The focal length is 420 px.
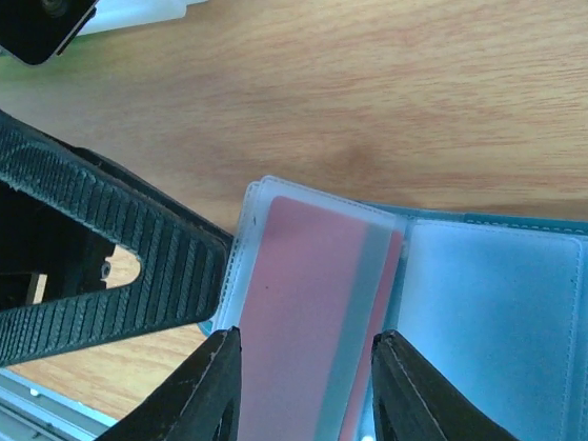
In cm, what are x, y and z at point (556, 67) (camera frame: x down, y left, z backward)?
(-5.4, -9.4, -14.2)

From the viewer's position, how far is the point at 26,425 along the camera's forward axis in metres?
0.27

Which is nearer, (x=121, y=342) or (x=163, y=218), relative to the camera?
(x=163, y=218)

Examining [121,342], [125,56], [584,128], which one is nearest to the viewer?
[584,128]

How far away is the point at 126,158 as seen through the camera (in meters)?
0.25

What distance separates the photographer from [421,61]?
167 mm

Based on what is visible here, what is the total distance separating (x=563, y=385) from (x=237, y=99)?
0.592 feet

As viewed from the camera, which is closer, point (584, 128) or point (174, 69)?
point (584, 128)

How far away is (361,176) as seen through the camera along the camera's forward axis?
0.17 m

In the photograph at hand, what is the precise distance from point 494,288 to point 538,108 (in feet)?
0.23

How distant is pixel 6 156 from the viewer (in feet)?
0.24

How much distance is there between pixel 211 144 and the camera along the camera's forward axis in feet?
0.71

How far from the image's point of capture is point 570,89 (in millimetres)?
139

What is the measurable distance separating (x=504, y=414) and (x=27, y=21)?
0.591 feet

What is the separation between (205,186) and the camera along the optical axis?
0.707 feet

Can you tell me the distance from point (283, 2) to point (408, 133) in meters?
0.10

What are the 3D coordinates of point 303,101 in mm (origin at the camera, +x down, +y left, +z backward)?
(-56, -5, -193)
